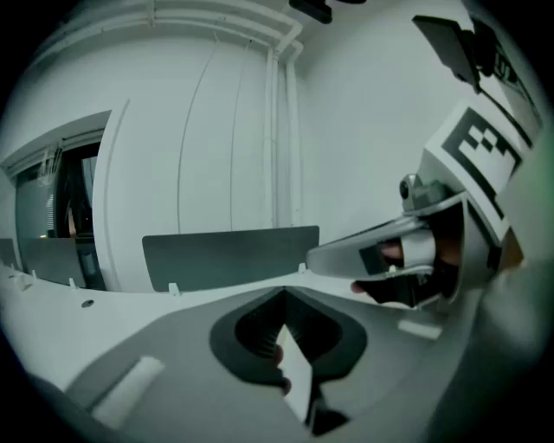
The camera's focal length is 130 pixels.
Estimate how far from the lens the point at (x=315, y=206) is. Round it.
83 centimeters
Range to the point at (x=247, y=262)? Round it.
53 centimeters
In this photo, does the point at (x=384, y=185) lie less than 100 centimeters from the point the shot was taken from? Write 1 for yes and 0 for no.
1
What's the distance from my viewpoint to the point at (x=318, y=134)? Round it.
78 centimeters
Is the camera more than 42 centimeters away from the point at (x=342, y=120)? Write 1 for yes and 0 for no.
1
